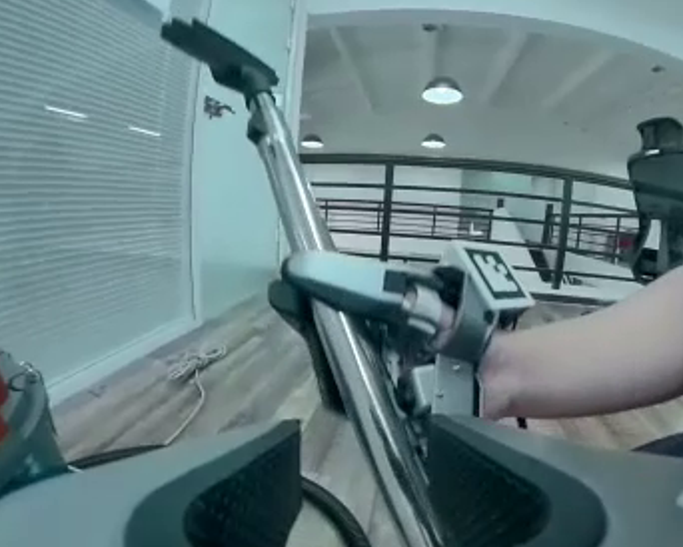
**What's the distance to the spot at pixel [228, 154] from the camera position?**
Looks like 58.4 inches.

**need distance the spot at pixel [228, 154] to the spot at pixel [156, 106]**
Roughly 20.5 inches in a straight line.

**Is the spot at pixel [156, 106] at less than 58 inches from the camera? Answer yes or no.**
yes

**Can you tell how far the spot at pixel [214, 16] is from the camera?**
I'd estimate 44.4 inches.

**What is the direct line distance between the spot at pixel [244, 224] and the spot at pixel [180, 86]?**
32.2 inches

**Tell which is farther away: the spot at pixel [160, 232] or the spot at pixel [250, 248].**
The farther one is the spot at pixel [250, 248].

